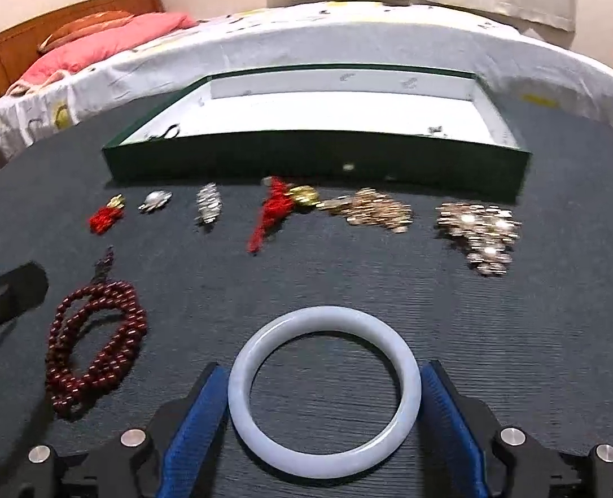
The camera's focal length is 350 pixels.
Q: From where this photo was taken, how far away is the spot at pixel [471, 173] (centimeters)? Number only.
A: 19.9
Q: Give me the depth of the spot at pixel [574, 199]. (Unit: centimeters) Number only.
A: 20.1
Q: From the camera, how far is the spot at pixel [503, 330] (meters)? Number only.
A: 0.131
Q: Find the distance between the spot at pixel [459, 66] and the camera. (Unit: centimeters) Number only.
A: 47.5
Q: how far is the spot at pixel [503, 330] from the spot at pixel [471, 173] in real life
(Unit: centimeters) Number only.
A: 10.9
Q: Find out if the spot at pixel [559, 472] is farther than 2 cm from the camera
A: Yes
